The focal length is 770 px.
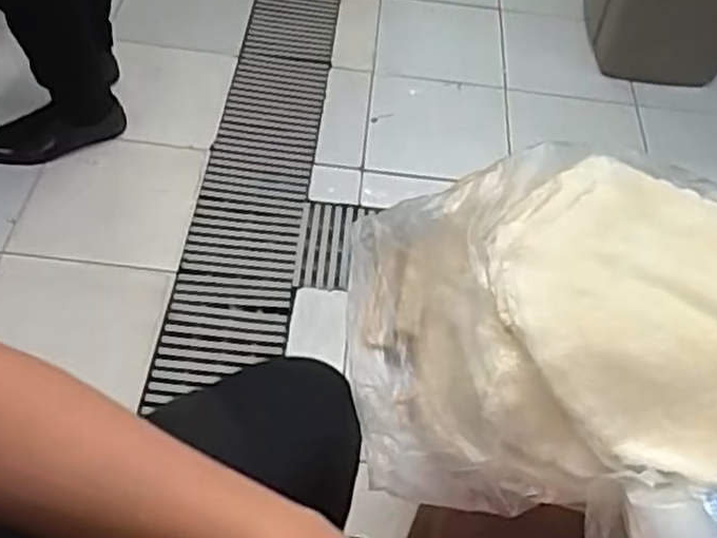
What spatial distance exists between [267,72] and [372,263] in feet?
3.678

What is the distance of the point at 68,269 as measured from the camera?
4.493ft

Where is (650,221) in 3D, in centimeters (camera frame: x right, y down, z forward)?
(23.8, -3.9, 62.1)

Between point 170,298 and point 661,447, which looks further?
point 170,298

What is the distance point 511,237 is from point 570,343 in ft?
0.362

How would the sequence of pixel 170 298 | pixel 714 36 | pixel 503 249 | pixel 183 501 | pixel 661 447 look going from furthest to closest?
pixel 714 36 → pixel 170 298 → pixel 503 249 → pixel 661 447 → pixel 183 501

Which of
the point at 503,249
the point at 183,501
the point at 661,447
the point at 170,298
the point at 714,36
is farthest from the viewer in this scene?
the point at 714,36

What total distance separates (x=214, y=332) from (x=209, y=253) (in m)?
0.164

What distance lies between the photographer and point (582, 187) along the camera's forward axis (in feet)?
2.102

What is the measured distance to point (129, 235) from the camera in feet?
4.657

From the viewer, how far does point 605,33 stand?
1.735 m

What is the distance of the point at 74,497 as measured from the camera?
0.415 meters

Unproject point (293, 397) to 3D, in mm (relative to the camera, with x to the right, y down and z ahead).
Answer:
(-56, 109, 671)

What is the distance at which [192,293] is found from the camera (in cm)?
137.8

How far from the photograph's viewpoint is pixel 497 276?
23.94 inches

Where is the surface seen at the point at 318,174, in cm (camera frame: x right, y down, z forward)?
(-8.0, -19.1, 153.8)

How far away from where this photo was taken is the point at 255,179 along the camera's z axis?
5.063 ft

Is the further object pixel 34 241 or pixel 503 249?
pixel 34 241

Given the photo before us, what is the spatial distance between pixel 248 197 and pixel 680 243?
1032mm

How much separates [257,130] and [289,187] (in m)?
0.183

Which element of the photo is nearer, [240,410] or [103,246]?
[240,410]

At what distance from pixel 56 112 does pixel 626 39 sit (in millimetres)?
1226

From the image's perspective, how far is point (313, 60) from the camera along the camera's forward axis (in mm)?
1789
